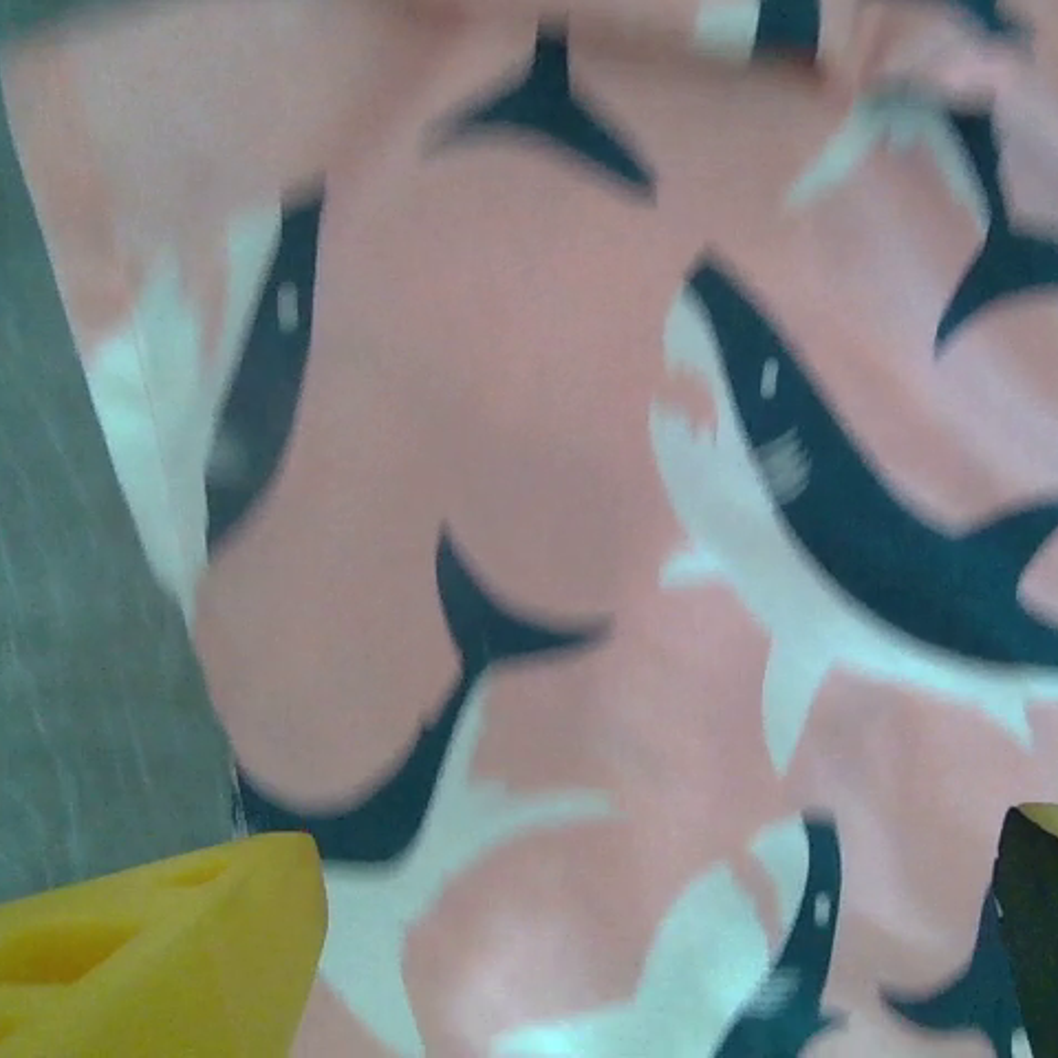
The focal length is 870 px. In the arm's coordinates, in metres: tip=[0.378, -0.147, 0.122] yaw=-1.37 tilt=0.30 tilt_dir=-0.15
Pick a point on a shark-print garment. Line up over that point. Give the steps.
Shark-print garment: at (710, 450)
Going straight down, the gripper lands at: (609, 603)
Error right in the image ≈ 0.023 m
Error up in the image ≈ 0.034 m
Image right, in the arm's axes = (cos(yaw), sin(yaw)) = (cos(-1.37), sin(-1.37)) = (0.199, -0.980)
Image up, in the arm's axes = (-sin(yaw), cos(yaw)) = (0.980, 0.199)
Move = error right * image right + error up * image up = 0.023 * (0.199, -0.980) + 0.034 * (0.980, 0.199) = (0.038, -0.016) m
New position = tip + move = (0.378, -0.147) + (0.038, -0.016) = (0.416, -0.163) m
Distance to move = sqrt(0.038^2 + (-0.016)^2) = 0.041 m
Lined up to begin with (within 0.02 m)? 0.041 >= 0.02, so no
